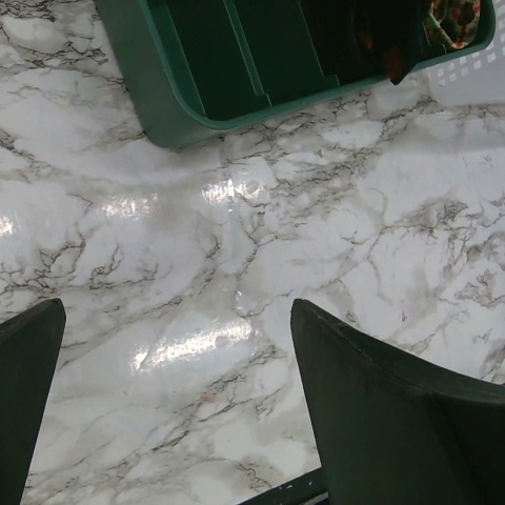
gripper approach offset of the green plastic divided tray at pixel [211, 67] ... 20.6 cm
the green plastic divided tray side-to-side offset from the gripper axis ... 2.0 cm right
